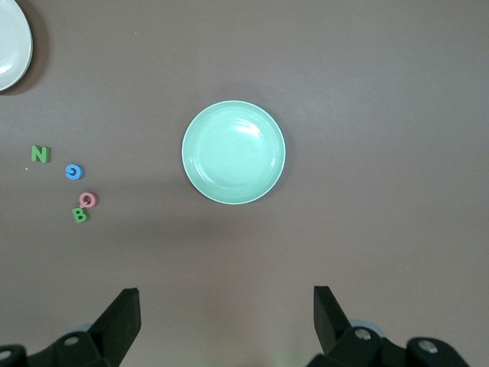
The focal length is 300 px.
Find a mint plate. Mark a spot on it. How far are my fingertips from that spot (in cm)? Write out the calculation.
Where the fingertips would meet: pixel (226, 292), depth: about 16.4 cm
Mint plate: pixel (233, 151), depth: about 58.6 cm
Forward = object depth - fingertip depth = 58.6 - 16.4 = 42.2 cm
Right of the fingertips: about -1.5 cm
Down from the fingertips: about -12.5 cm
Total distance = sqrt(forward^2 + right^2 + down^2) = sqrt(42.2^2 + (-1.5)^2 + (-12.5)^2) = 44.0 cm
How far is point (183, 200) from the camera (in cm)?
60.7
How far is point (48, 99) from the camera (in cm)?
58.0
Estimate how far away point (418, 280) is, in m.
0.623
